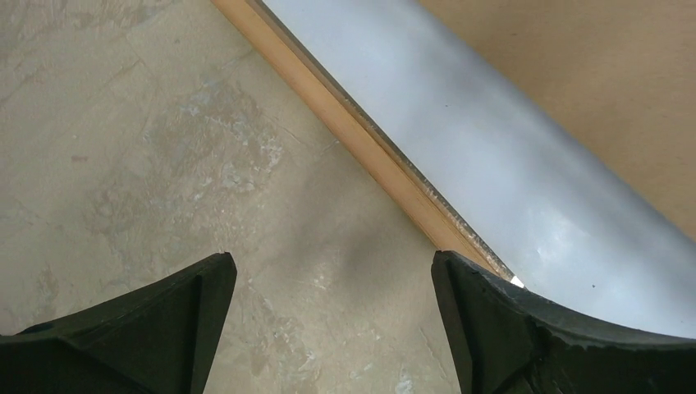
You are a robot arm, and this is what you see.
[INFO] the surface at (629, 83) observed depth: 191 millimeters.
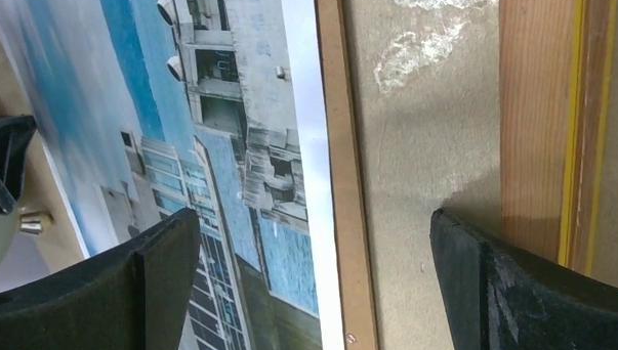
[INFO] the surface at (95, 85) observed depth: 267 millimeters.
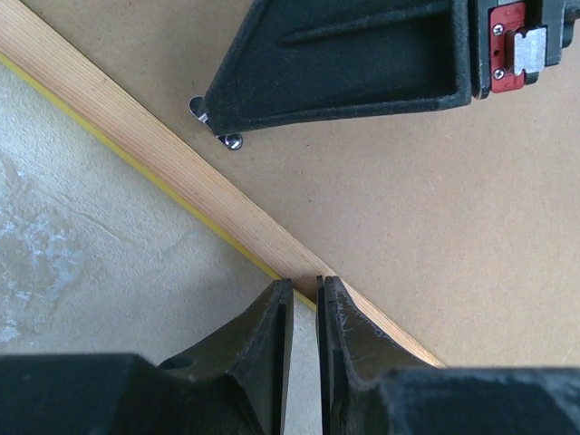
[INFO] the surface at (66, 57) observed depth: 127 millimeters.
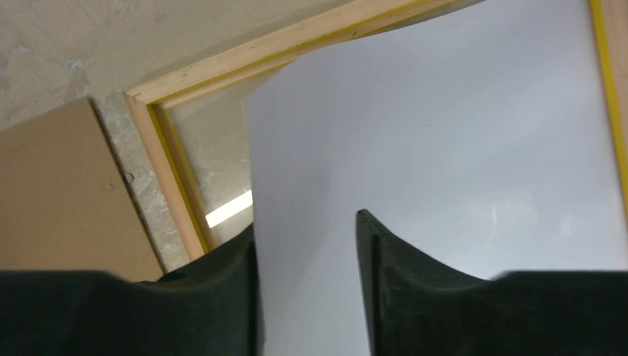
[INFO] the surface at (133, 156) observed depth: 270 millimeters.
